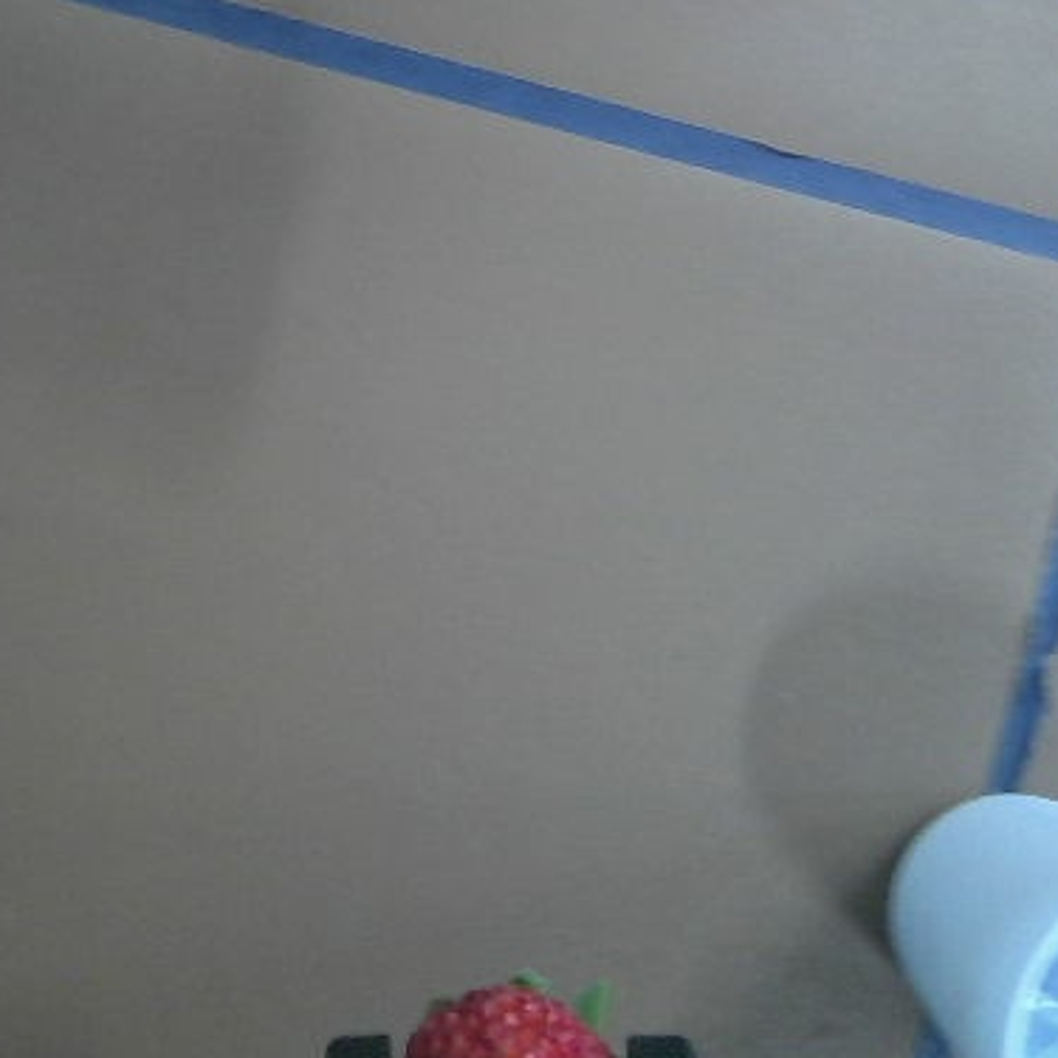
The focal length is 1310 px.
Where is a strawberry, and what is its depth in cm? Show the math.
Pixel: (509, 1031)
Endpoints: (418, 1028), (593, 1028)
Size in pixels = 593 - 418 = 175 px
Real size ≈ 2.1 cm
Depth = focal length * real size / size in pixels = 1310 * 2.1 / 175 = 15.7 cm
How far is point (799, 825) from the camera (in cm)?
32.5
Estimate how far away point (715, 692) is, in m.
0.326
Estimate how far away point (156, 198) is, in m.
0.326
